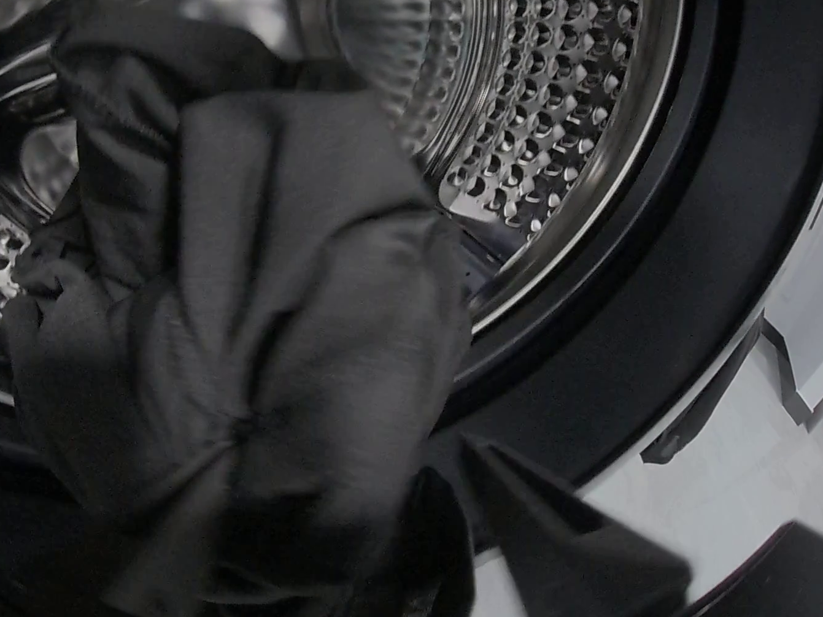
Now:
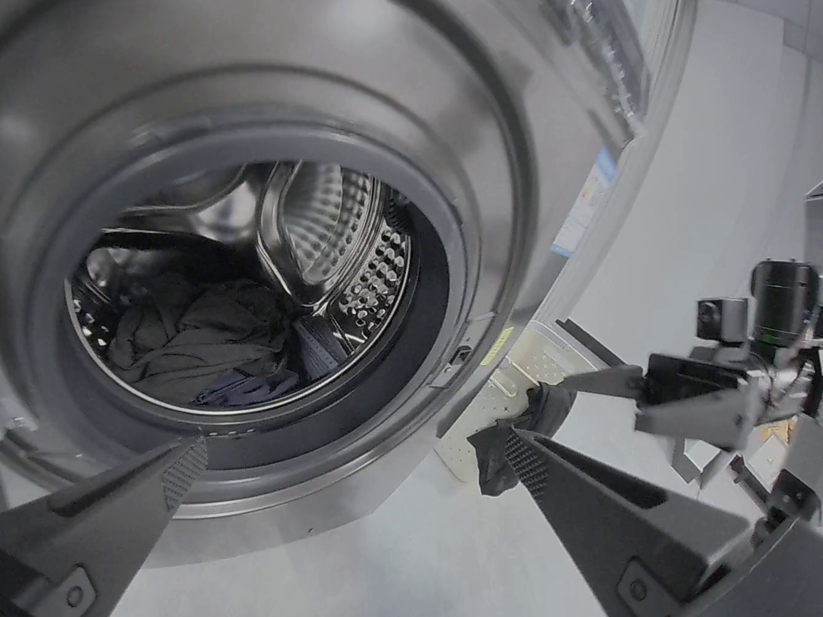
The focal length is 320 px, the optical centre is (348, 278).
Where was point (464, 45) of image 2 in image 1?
out of view
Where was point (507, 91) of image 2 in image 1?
out of view
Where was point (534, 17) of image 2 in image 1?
out of view
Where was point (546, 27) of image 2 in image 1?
out of view
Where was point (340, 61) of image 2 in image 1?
out of view
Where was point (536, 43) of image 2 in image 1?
out of view
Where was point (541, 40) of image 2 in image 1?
out of view
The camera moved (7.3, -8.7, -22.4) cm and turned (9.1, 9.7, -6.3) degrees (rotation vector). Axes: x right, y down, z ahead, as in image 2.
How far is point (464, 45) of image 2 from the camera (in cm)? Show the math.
In image 1: out of view, so can't triangulate
Depth by eye ≈ 13.6 cm
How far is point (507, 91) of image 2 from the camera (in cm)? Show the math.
In image 1: out of view, so can't triangulate
Depth by eye ≈ 16.1 cm
